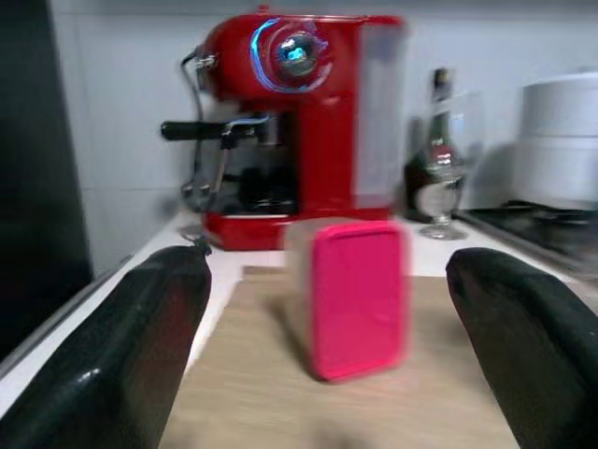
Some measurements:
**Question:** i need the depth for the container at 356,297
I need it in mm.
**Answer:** Estimated at 217 mm.

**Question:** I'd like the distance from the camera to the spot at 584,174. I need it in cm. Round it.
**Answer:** About 48 cm from the camera.

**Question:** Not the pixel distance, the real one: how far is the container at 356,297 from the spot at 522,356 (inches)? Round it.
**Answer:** They're about 6 in apart.

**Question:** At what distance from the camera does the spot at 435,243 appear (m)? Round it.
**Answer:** About 0.50 m.

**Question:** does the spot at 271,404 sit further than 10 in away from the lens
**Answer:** nope

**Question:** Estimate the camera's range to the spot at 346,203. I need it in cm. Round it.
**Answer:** The spot at 346,203 sits about 47 cm away.

